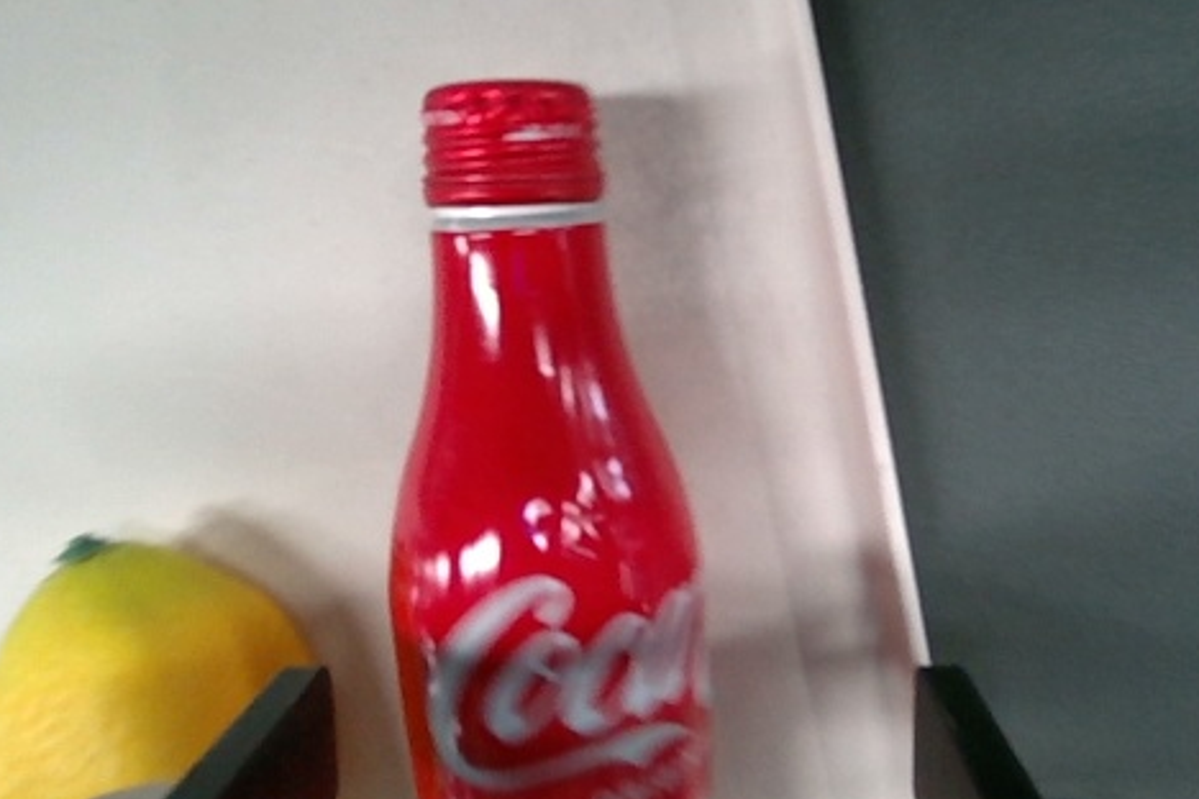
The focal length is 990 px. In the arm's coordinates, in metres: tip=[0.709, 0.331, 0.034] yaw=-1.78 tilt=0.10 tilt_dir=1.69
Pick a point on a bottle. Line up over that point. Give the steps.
Bottle: at (549, 580)
Where the gripper would land: (613, 686)
Error right in the picture ≈ -0.007 m
Error up in the picture ≈ 0.023 m
Picture right, in the arm's axes = (cos(yaw), sin(yaw)) = (cos(-1.78), sin(-1.78)) = (-0.208, -0.978)
Picture up, in the arm's axes = (-sin(yaw), cos(yaw)) = (0.978, -0.208)
Move = error right · picture right + error up · picture up = -0.007 · (-0.208, -0.978) + 0.023 · (0.978, -0.208) = (0.024, 0.002) m
Target = tip + move = (0.709, 0.331) + (0.024, 0.002) = (0.733, 0.333) m
Distance to move = √(0.024² + 0.002²) = 0.024 m
Lined up before the move (within 0.02 m)? 0.024 ≥ 0.02, so no
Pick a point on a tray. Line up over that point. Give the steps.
Tray: at (231, 116)
Where the gripper would land: (613, 686)
Error right in the picture ≈ -0.078 m
Error up in the picture ≈ 0.092 m
Picture right, in the arm's axes = (cos(yaw), sin(yaw)) = (cos(-1.78), sin(-1.78)) = (-0.208, -0.978)
Picture up, in the arm's axes = (-sin(yaw), cos(yaw)) = (0.978, -0.208)
Move = error right · picture right + error up · picture up = -0.078 · (-0.208, -0.978) + 0.092 · (0.978, -0.208) = (0.106, 0.057) m
Target = tip + move = (0.709, 0.331) + (0.106, 0.057) = (0.815, 0.388) m
Distance to move = √(0.106² + 0.057²) = 0.120 m
Lined up before the move (within 0.02 m)? 0.120 ≥ 0.02, so no
